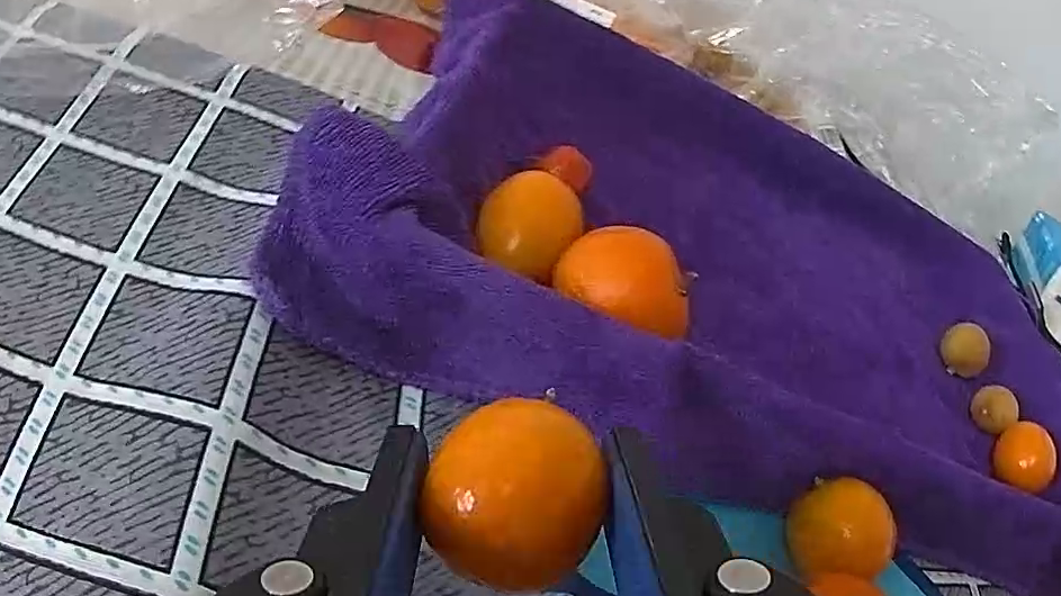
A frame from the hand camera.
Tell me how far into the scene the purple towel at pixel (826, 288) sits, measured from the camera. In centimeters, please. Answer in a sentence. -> The purple towel at pixel (826, 288) lies at roughly 29.3 cm from the camera.
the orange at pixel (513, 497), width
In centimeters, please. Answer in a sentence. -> Measured across, the orange at pixel (513, 497) comes to 2.9 cm.
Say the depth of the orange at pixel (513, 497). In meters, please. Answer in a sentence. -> From where the picture was taken, the orange at pixel (513, 497) is about 0.099 m away.
